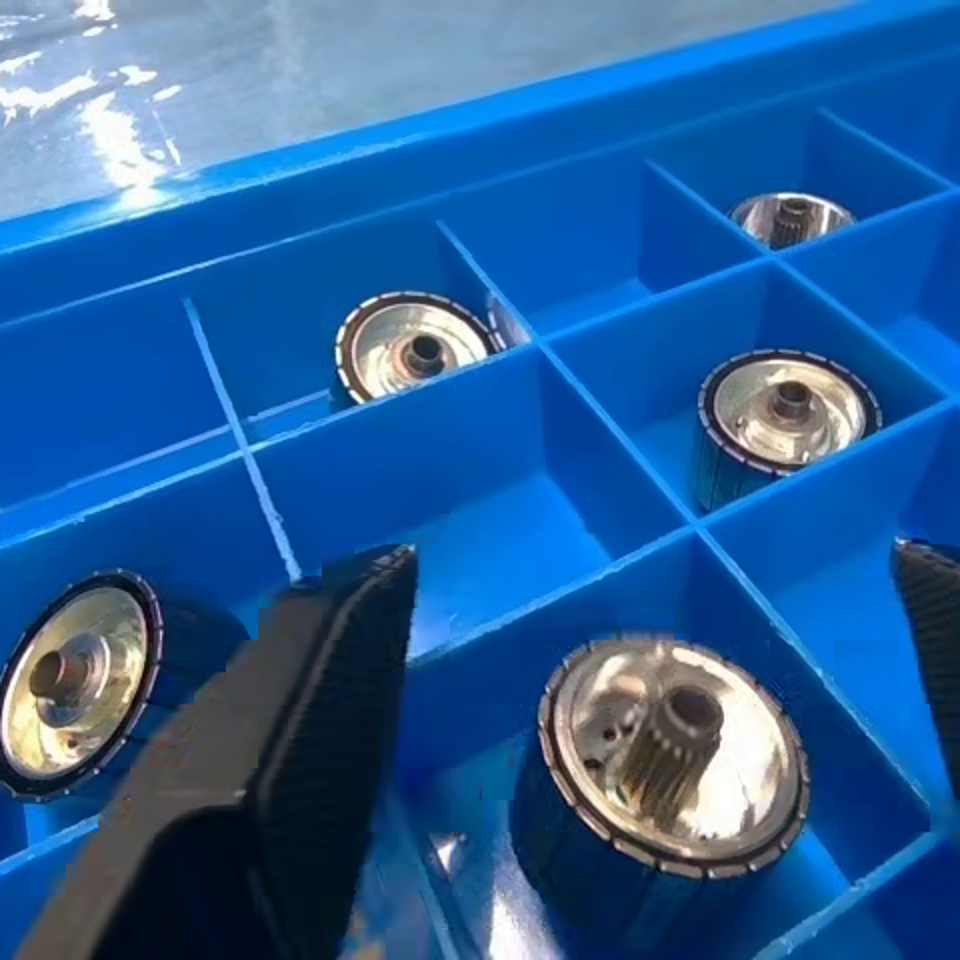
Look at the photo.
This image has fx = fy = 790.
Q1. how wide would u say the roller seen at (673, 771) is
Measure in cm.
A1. Approximately 4.2 cm.

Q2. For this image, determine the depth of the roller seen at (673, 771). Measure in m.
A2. Approximately 0.099 m.

